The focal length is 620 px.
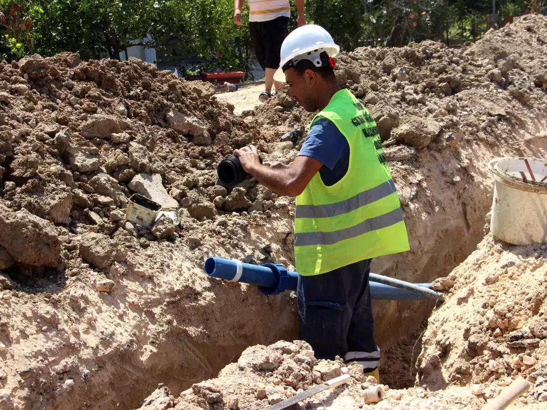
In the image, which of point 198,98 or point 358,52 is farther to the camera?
point 358,52

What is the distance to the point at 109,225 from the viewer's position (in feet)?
13.1

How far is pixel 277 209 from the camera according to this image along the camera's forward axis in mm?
4703

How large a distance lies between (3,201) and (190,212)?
4.08ft

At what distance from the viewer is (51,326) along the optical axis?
3341 mm

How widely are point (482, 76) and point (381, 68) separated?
4.25ft

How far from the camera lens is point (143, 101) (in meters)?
5.14

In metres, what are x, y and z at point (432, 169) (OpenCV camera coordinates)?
(1.45, -0.32, 5.70)

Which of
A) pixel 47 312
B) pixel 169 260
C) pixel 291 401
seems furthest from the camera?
pixel 169 260

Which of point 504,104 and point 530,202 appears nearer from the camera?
point 530,202

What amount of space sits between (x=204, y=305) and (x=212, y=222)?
0.73 meters

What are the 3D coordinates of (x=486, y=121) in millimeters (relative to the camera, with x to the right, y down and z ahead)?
(2238, -877, 6552)

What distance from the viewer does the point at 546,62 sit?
27.0 ft

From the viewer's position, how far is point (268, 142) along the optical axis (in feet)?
18.6

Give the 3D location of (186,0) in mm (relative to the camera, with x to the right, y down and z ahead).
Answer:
(-1360, -3208, 9758)

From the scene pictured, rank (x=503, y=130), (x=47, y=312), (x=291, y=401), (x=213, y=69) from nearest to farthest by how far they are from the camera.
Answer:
1. (x=291, y=401)
2. (x=47, y=312)
3. (x=503, y=130)
4. (x=213, y=69)

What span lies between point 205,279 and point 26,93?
78.4 inches

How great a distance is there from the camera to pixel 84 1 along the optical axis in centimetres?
880

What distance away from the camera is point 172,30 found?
9.87 m

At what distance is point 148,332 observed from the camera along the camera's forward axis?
3640mm

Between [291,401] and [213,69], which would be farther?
[213,69]

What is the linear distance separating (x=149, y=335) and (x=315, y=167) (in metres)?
1.41

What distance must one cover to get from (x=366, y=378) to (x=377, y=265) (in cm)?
176
